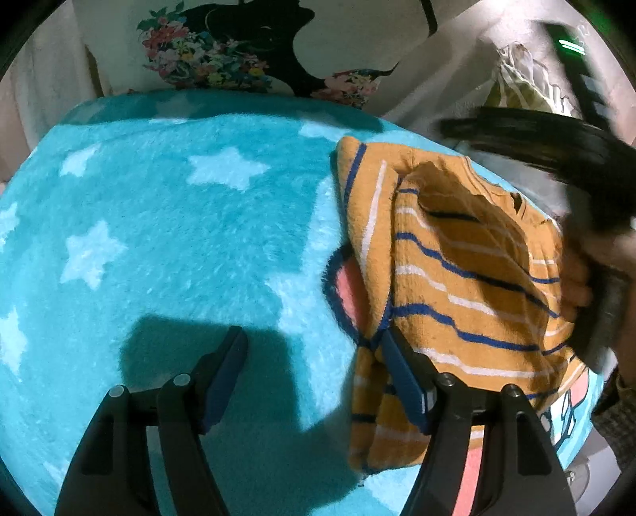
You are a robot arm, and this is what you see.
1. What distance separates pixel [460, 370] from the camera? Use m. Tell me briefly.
The camera sees pixel [460, 370] at a depth of 0.110 m.
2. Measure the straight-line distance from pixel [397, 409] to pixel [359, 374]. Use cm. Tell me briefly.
The estimated distance from pixel [359, 374] to pixel [397, 409] is 3.0 cm.
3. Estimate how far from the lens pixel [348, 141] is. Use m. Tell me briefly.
From the viewpoint of this photo, pixel [348, 141] is 0.171 m away.
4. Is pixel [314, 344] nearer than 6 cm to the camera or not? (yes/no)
no
